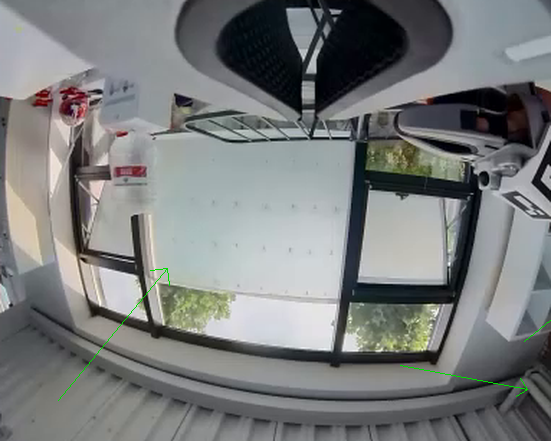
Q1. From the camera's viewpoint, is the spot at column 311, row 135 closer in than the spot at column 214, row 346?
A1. yes

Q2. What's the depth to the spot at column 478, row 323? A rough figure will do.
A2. 105 centimeters

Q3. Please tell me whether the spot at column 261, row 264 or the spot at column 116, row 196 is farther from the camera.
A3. the spot at column 261, row 264

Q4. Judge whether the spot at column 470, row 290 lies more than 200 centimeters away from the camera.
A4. no

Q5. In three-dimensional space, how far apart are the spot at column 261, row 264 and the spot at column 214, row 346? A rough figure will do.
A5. 93 centimeters

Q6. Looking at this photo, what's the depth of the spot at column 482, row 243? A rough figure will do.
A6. 110 centimeters

